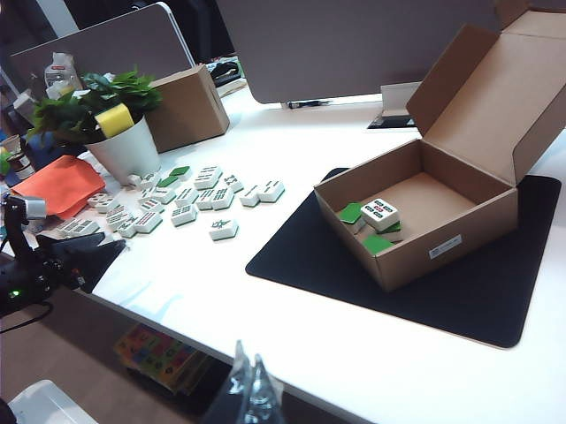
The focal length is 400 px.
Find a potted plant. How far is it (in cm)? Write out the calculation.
Location: (131, 154)
Edge pixels: (90, 150), (131, 71)
Size in the image = sqrt((131 - 90)^2 + (150 - 71)^2) = 89 px
Real size: about 22.2 cm
Distance from the camera = focal length * real size / size in the image = 400 * 22.2 / 89 = 99.8 cm
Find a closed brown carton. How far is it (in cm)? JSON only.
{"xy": [186, 106], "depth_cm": 107.8}
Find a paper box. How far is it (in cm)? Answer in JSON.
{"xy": [460, 234], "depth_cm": 46.4}
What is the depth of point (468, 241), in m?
0.47
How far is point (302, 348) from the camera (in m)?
0.46
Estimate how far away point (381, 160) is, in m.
0.63
